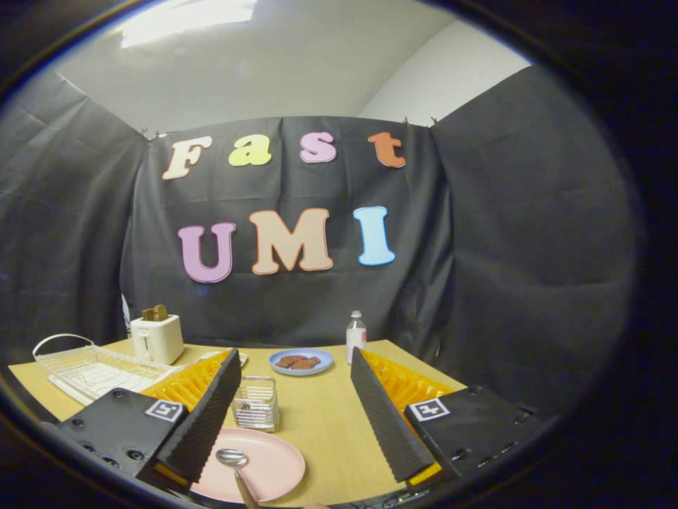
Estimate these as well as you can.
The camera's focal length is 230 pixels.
The depth of the point at (297,293) is 94 cm.
The camera's distance to the point at (429,297) comes out to 91 cm.
As the crow flies, the point at (228,184) to the point at (239,151) is 24 cm.
Looking through the camera, the point at (381,261) is about 96 cm away.
The camera sees the point at (227,271) at a depth of 92 cm.
The camera sees the point at (235,223) at a depth of 96 cm.
